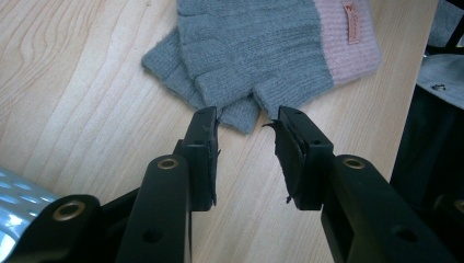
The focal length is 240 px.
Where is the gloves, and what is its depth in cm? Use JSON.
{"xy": [257, 49], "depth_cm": 17.0}
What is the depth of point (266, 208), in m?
0.163
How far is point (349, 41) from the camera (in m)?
0.185
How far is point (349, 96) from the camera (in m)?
0.198
